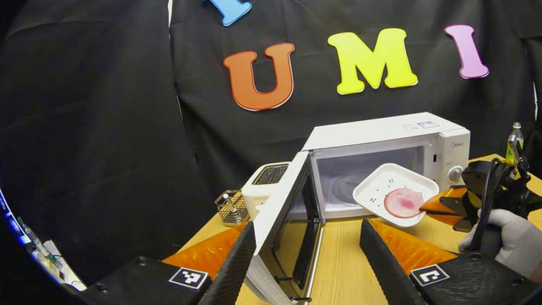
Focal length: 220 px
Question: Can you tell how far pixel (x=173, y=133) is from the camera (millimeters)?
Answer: 863 mm

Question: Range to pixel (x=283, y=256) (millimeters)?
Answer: 245 mm

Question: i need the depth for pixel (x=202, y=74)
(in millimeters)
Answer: 859 mm

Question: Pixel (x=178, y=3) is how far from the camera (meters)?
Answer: 0.782 m

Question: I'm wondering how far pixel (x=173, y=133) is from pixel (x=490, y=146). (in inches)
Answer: 55.7 in

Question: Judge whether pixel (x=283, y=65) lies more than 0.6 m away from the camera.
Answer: yes

